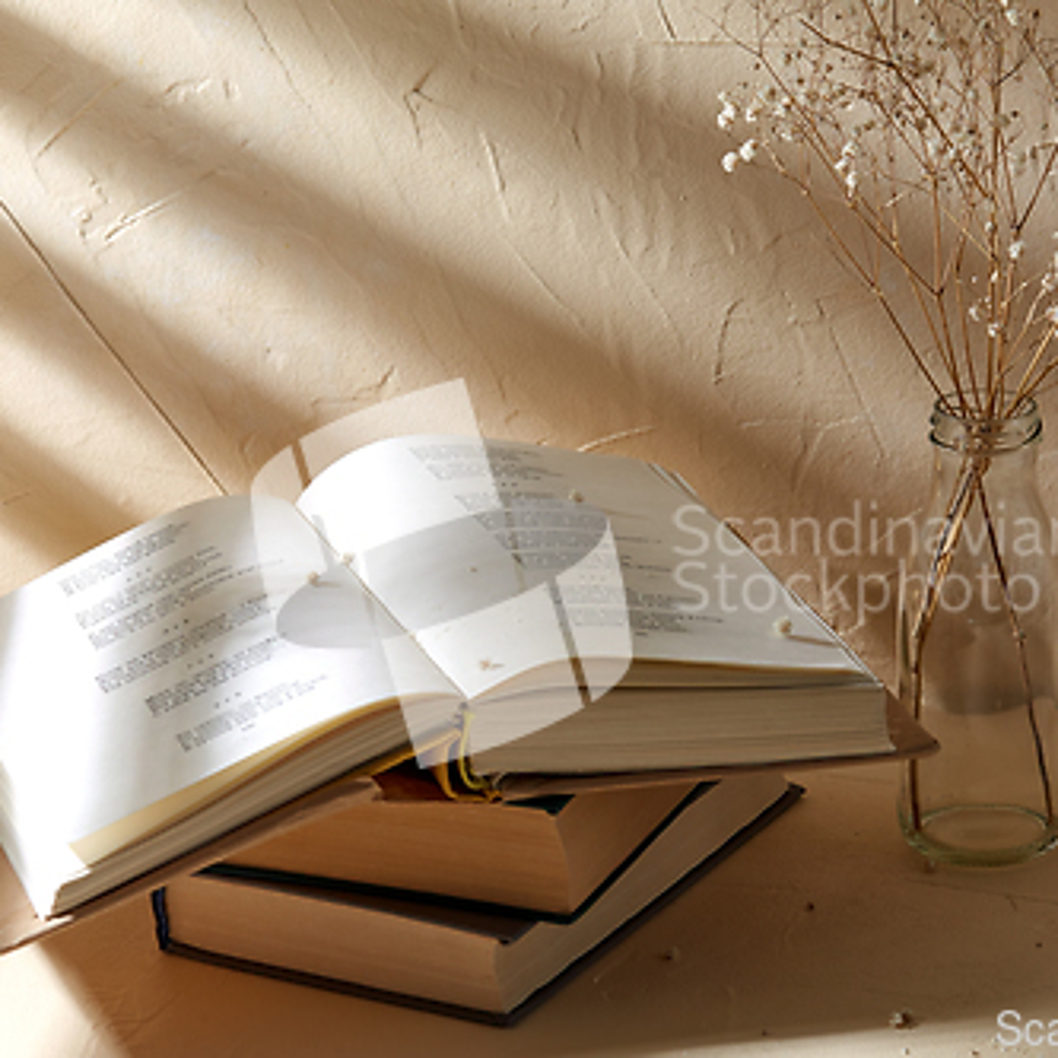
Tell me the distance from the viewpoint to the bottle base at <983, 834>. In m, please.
0.731 meters.
